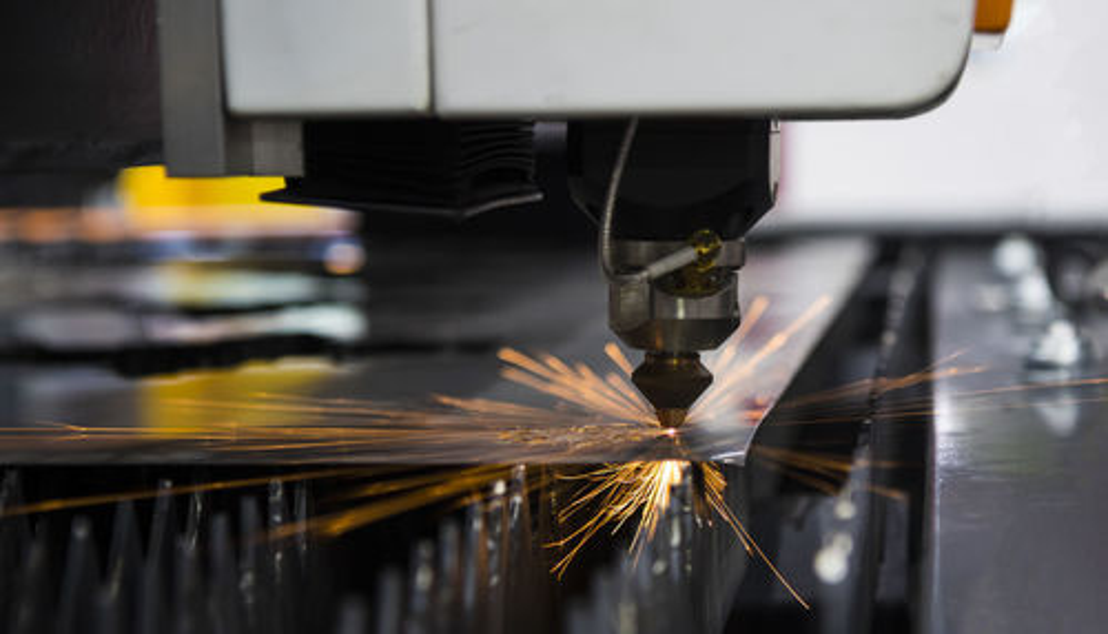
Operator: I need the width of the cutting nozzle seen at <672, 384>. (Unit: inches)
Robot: 1.1
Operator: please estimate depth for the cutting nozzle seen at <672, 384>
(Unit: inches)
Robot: 24.4
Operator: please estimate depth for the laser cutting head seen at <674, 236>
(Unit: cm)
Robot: 57.9
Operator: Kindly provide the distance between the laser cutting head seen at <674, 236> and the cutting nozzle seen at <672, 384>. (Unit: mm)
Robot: 69
